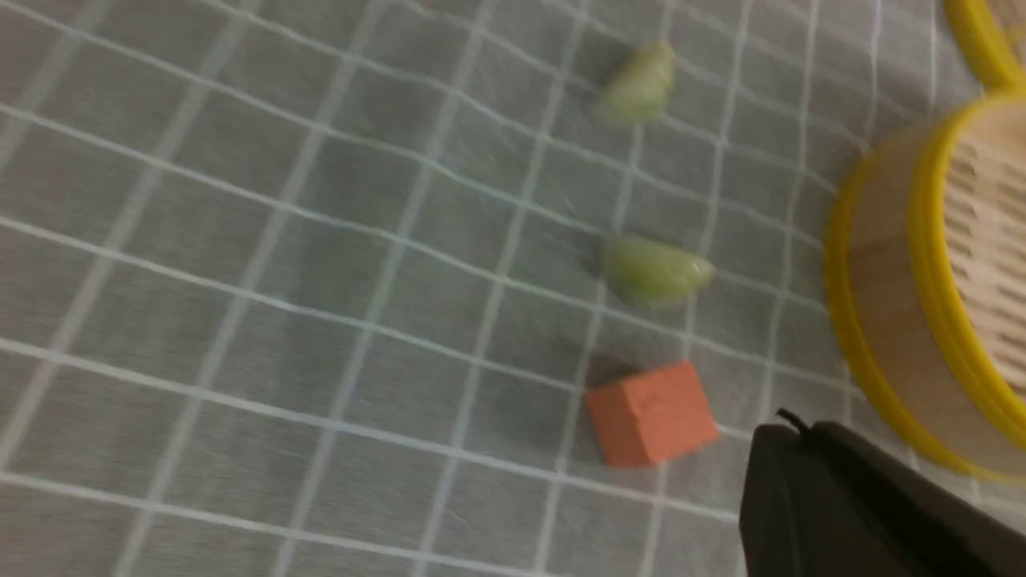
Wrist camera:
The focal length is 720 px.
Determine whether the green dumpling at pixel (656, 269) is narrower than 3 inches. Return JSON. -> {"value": true}
